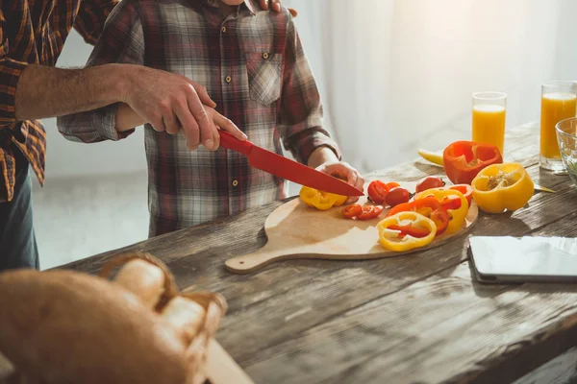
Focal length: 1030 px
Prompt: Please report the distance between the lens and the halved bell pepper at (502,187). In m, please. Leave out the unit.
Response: 1.47

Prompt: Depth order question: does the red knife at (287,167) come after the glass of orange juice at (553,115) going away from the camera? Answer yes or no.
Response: No

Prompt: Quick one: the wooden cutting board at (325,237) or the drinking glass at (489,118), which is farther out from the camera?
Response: drinking glass

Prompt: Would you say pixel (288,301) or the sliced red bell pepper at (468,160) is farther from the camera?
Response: sliced red bell pepper at (468,160)

